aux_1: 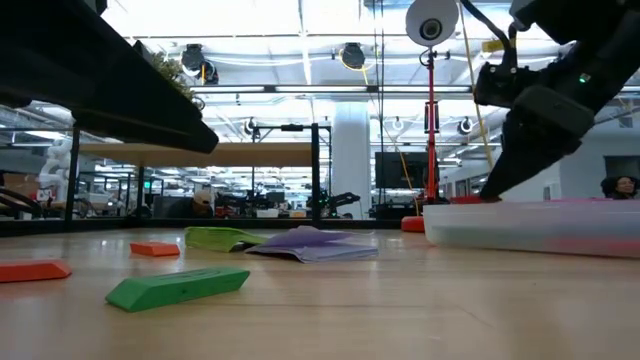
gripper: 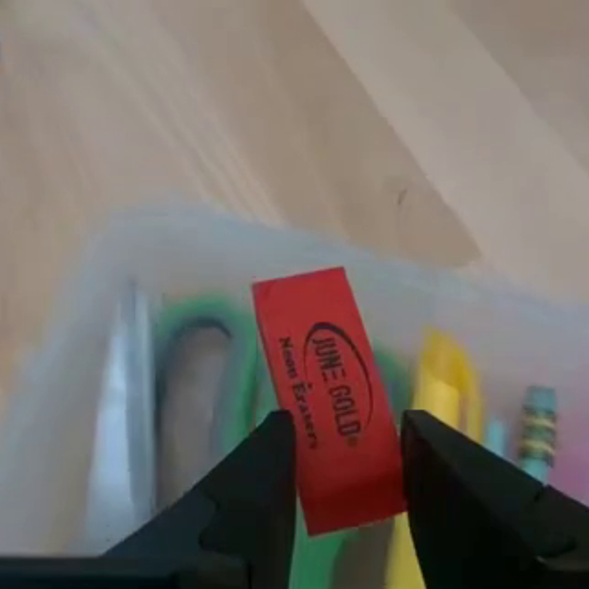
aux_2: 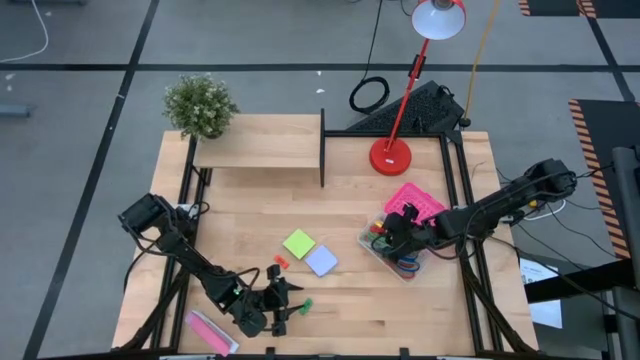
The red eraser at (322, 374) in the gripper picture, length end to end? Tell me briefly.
1.9 inches.
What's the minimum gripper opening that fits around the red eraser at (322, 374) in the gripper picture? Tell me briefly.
Close to 0.7 inches.
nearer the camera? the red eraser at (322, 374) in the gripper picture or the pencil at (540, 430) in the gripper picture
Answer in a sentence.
The red eraser sits closer.
